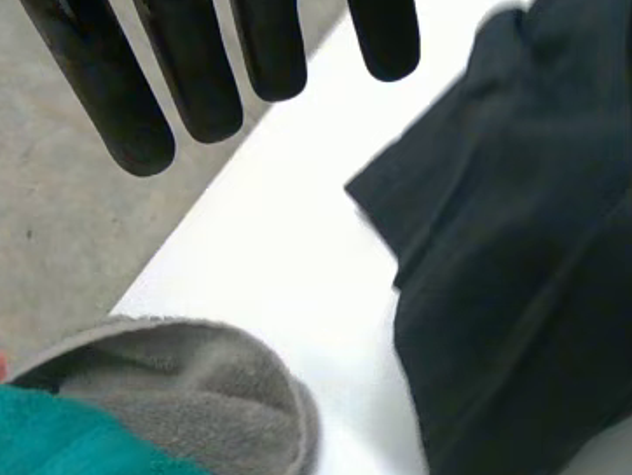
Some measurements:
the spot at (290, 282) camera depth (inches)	16.6
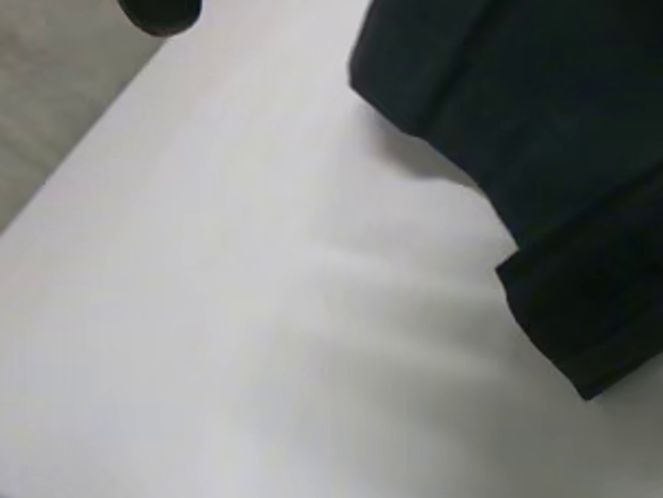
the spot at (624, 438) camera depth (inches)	7.6
